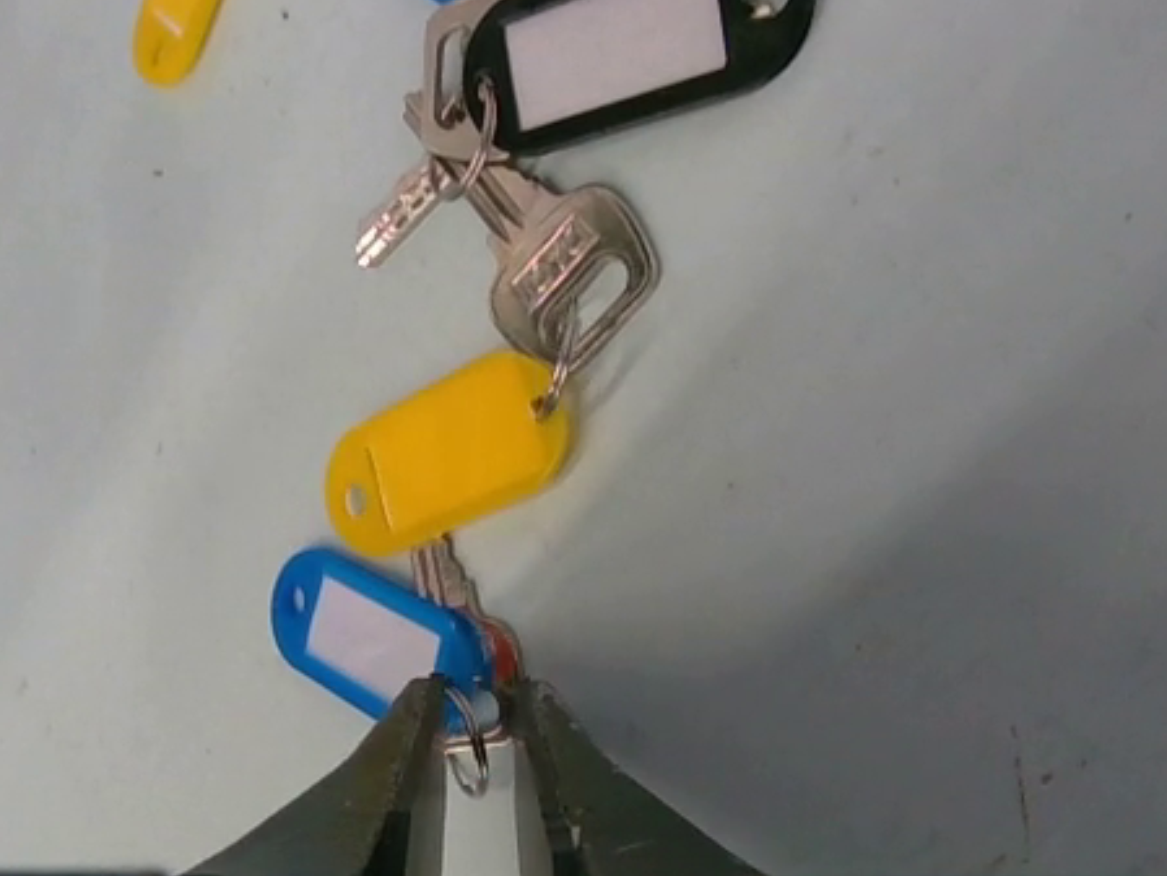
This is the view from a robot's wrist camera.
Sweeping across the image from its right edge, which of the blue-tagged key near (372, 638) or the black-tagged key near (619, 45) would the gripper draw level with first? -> the black-tagged key
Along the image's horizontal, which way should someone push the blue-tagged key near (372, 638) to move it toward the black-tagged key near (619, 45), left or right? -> right
